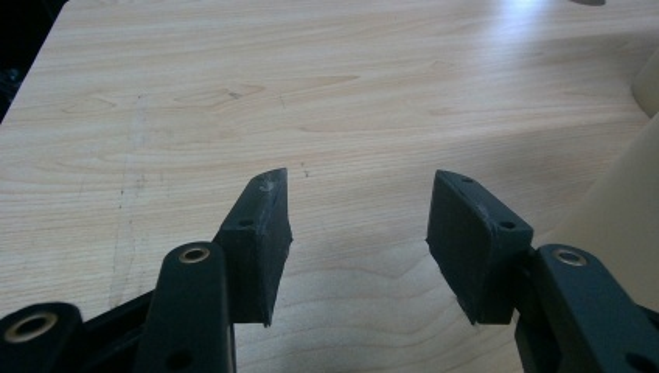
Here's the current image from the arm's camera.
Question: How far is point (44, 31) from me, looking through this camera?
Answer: ~989 millimeters

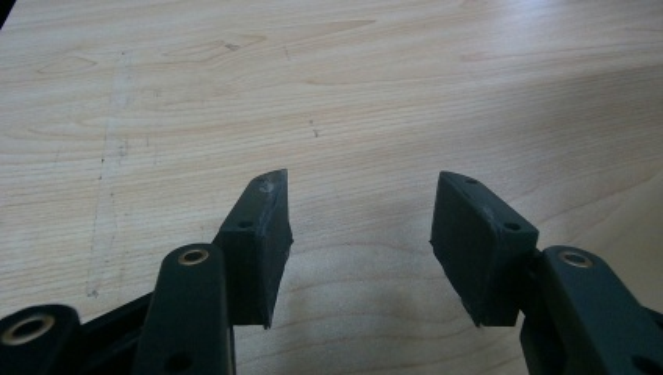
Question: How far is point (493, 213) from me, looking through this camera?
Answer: ~79 millimeters

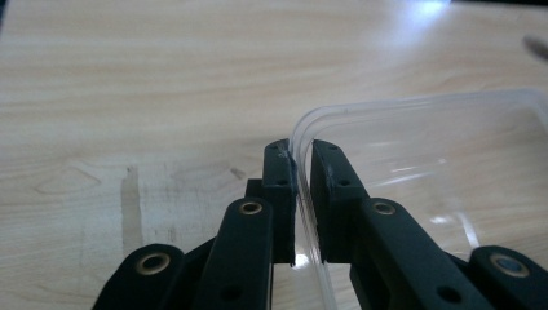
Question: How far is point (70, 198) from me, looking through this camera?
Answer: ~152 millimeters

